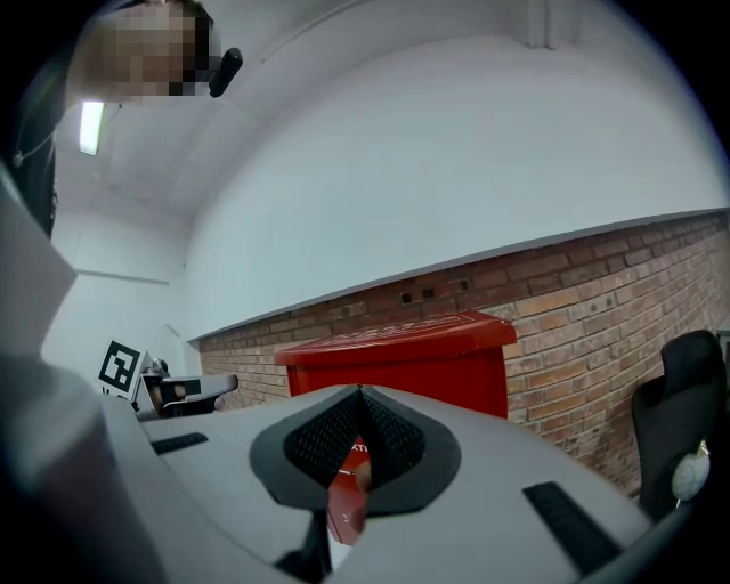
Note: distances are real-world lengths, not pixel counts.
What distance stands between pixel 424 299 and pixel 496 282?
0.24 m

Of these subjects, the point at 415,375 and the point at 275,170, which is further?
the point at 275,170

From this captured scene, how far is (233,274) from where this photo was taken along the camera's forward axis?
0.90 metres

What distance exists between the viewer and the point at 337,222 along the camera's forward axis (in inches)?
23.33

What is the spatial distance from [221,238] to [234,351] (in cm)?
85.0

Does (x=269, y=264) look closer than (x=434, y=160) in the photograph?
No

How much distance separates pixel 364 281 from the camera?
0.53 m

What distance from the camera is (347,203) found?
0.58 m

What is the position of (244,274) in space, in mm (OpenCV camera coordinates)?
(-663, -106, 836)

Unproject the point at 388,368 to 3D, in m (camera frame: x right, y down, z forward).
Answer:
(0.029, 0.095, 0.205)

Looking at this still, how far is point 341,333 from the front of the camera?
68.7 cm

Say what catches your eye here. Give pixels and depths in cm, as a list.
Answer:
- box [405,358]: 19.5 cm

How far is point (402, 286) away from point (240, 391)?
138.1 centimetres

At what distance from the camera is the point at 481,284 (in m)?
0.49

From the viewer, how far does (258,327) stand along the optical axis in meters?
0.93

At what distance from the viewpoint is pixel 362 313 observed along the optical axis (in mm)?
655

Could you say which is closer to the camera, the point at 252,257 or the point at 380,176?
the point at 380,176

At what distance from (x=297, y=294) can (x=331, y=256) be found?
0.678 feet
